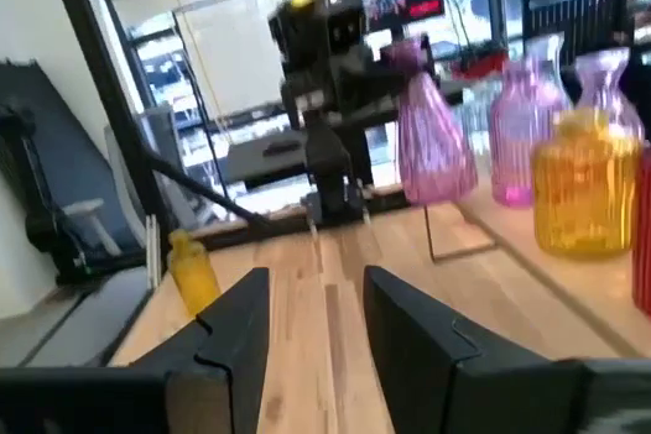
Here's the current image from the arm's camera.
My fingers vs the red vase located at (650, 226): how far apart, left to right?
A: 18.1 cm to the right
B: 18.1 cm to the left

A

side-to-side offset of the ribbed pink vase located at (436, 153) from fingertips
A: 12.8 cm to the left
B: 12.8 cm to the right

B

Is the yellow vase located at (584, 165) on the gripper's right or left side?
A: right
B: left

A

